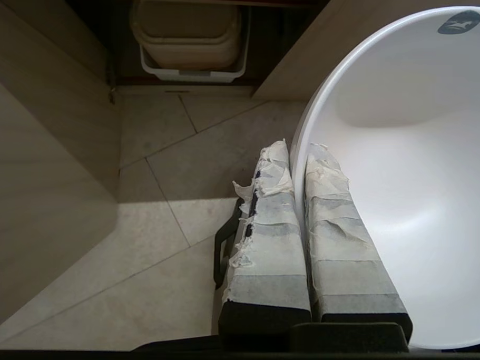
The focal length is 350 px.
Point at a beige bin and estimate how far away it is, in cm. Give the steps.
Location: (186, 33)
Opposite edges: (133, 33), (240, 39)
Apparent span = sqrt((240 - 133)^2 + (39 - 33)^2) = 107 px
Actual span ≈ 22.7 cm
Distance from the camera = focal length * actual span / apparent span = 350 * 22.7 / 107 = 74.3 cm
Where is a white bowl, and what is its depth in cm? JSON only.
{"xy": [453, 116], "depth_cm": 16.7}
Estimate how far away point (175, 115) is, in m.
1.107
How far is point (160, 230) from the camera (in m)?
1.120
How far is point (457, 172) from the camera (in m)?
0.178
